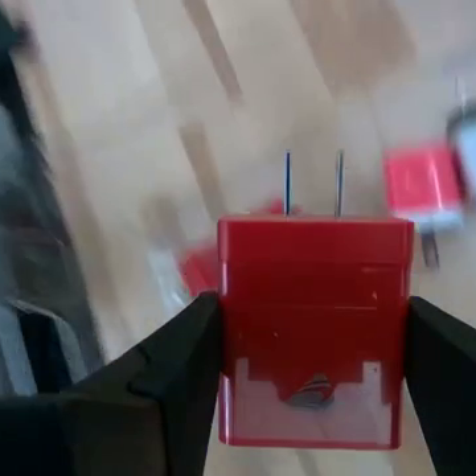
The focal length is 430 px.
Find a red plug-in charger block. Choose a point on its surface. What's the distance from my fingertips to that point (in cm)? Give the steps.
Where the fingertips would meet: at (312, 313), depth: about 10.9 cm
Red plug-in charger block: at (314, 290), depth: about 9.7 cm
Forward = object depth - fingertip depth = 9.7 - 10.9 = -1.2 cm
Right of the fingertips: about -0.1 cm
Down from the fingertips: about -0.7 cm
Straight-line distance = sqrt(forward^2 + right^2 + down^2) = sqrt((-1.2)^2 + (-0.1)^2 + (-0.7)^2) = 1.4 cm
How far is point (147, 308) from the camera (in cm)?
25.9
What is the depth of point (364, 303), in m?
0.097
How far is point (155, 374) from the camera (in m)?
0.065
